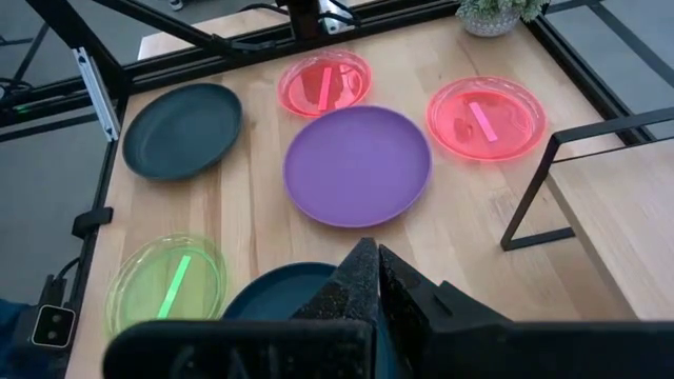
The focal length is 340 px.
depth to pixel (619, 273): 22.1 centimeters
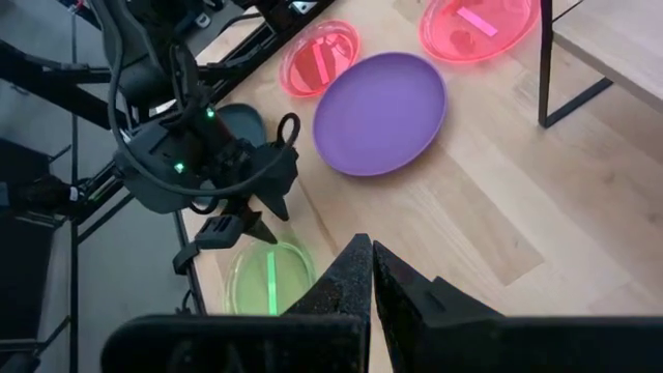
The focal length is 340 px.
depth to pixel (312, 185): 49.9 centimeters
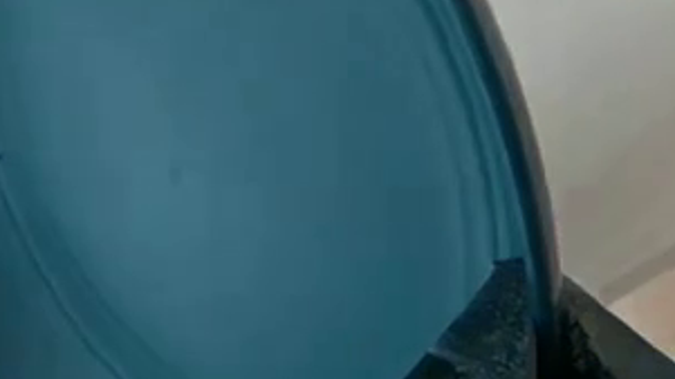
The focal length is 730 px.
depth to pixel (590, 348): 7.5 centimeters
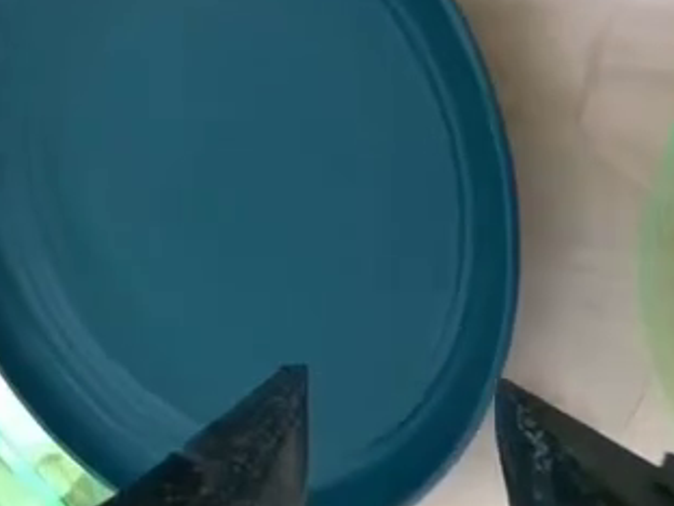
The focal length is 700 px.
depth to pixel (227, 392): 21.8 centimeters
